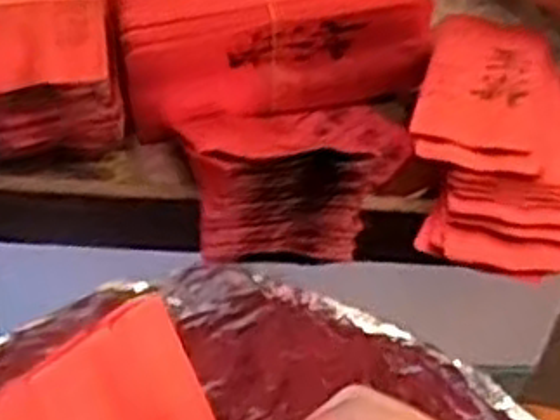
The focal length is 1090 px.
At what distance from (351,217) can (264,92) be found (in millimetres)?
151

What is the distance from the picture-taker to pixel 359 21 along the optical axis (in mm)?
523

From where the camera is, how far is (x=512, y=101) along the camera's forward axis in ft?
1.643

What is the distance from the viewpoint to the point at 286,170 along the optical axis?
0.389 meters

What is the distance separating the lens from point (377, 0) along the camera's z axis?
520 mm

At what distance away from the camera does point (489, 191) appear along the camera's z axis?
1.490ft

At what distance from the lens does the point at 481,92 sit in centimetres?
51.1

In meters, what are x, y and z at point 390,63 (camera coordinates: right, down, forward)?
(0.055, -0.073, 0.543)

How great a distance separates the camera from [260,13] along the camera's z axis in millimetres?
509

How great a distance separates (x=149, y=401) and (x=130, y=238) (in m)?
0.213

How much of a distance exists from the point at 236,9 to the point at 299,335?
0.153m

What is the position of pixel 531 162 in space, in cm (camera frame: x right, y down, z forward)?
(10.8, -2.0, 46.5)

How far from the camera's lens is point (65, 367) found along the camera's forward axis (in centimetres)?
26.6

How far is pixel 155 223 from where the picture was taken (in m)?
0.484

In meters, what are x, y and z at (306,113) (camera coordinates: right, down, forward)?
(0.013, -0.048, 0.546)
